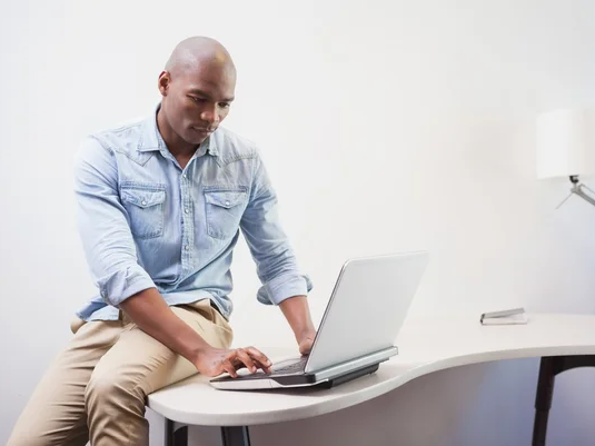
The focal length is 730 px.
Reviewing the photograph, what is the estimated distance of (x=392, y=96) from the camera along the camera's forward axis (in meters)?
2.64

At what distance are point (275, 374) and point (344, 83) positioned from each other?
1458mm

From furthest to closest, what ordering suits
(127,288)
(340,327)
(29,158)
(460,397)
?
1. (460,397)
2. (29,158)
3. (127,288)
4. (340,327)

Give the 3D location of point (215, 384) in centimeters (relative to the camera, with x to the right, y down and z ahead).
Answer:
(-16, 31, 143)

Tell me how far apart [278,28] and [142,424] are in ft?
4.98

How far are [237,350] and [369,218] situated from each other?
49.0 inches

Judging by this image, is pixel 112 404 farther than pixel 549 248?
No

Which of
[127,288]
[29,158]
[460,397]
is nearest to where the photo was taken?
[127,288]

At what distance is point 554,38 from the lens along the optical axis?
111 inches

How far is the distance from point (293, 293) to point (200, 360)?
444 millimetres

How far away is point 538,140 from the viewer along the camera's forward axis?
2.65 meters

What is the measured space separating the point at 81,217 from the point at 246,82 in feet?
3.19

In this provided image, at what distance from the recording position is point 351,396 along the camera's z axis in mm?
1311

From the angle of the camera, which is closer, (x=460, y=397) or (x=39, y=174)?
(x=39, y=174)

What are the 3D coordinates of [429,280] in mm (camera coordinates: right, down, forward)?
(486, 212, 2682)

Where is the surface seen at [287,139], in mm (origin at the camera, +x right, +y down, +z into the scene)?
(-34, -284, 2497)

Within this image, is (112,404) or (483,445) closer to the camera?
(112,404)

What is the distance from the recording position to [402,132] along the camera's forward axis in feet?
8.70

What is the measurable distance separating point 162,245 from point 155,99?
747 mm

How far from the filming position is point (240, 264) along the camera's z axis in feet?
8.07

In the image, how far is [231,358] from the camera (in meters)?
1.45

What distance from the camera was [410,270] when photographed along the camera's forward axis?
4.93ft

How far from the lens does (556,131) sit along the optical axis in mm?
2562
